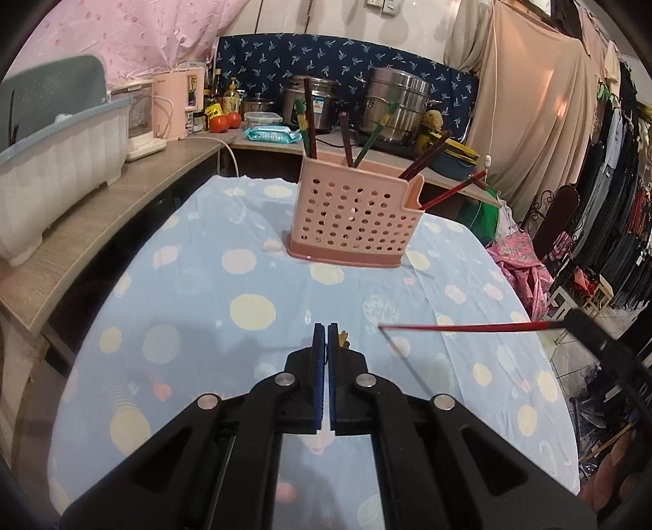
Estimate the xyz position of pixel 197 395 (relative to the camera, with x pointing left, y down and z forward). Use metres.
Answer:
(0.119, 0.122, 0.187)

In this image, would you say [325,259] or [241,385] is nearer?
[241,385]

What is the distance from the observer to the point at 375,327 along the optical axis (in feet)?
0.970

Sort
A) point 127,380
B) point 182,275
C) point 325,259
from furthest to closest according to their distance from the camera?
point 325,259, point 182,275, point 127,380

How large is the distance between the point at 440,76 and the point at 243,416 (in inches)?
61.08

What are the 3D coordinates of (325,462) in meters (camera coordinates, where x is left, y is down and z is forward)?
(0.001, 0.171, 0.166)

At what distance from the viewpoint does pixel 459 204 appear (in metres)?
0.982

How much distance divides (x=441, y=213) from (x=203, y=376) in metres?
1.087

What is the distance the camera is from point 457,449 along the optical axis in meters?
0.044

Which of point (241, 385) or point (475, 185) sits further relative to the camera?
point (475, 185)

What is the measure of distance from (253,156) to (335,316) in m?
0.781

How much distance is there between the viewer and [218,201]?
1.439 ft

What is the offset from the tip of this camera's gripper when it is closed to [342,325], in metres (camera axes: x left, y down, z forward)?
(-0.020, 0.037, 0.159)

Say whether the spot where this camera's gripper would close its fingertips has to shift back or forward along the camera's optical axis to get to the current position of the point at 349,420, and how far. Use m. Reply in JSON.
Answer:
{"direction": "back", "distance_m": 0.066}

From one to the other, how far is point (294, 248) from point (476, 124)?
1.289m

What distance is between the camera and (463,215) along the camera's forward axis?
3.439 ft

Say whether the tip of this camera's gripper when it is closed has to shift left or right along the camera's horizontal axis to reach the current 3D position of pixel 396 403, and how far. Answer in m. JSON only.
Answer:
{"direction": "right", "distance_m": 0.021}

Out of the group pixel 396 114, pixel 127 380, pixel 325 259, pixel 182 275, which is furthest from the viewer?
pixel 396 114

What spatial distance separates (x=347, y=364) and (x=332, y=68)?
139.5 cm

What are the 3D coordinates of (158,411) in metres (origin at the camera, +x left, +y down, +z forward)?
(0.154, 0.134, 0.162)

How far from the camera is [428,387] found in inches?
9.46

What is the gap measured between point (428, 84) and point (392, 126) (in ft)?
0.874

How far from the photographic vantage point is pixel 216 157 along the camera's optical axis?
72.8 cm

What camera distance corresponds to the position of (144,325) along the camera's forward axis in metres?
0.223

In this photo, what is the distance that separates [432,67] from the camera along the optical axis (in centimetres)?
95.2

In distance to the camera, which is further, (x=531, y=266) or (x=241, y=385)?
(x=531, y=266)

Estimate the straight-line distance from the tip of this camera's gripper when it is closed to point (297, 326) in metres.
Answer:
0.152
